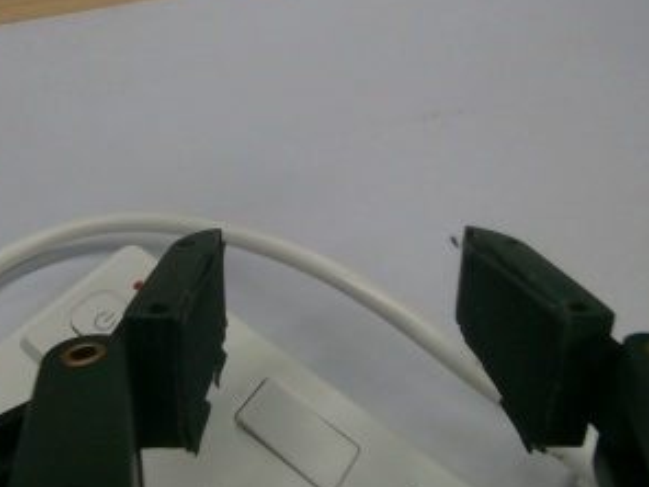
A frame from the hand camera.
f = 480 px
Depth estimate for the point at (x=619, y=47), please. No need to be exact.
33 cm.
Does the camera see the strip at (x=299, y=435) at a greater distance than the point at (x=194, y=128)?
No.
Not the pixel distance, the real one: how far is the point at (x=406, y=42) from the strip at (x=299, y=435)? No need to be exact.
26 cm.
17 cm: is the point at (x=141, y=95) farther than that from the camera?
Yes.
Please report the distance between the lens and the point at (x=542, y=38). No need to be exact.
32 cm.
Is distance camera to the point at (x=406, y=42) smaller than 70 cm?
Yes.
